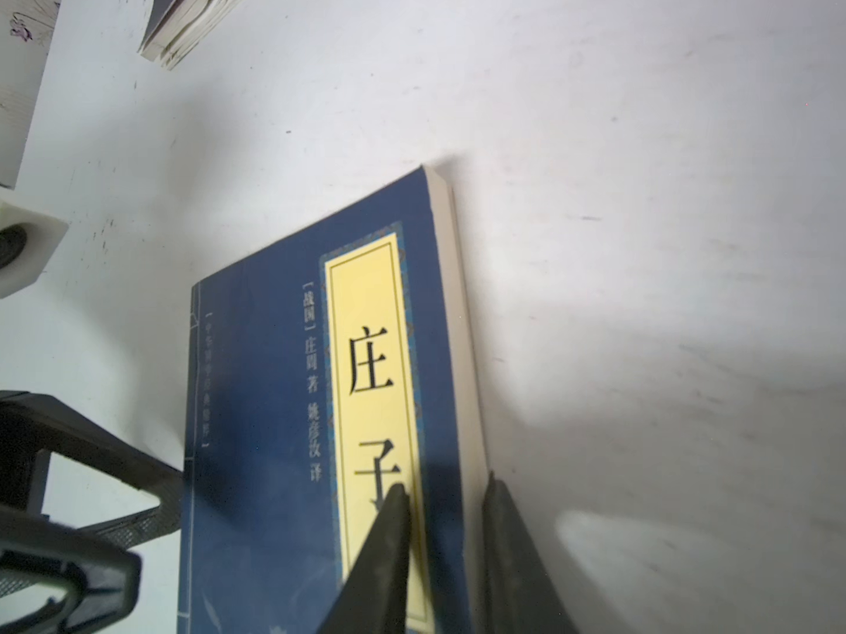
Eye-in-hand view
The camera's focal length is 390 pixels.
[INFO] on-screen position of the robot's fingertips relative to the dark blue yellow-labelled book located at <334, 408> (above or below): Below.
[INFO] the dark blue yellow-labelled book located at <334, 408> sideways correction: 2.8 cm left.
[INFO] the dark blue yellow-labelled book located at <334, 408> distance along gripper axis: 1.7 cm.
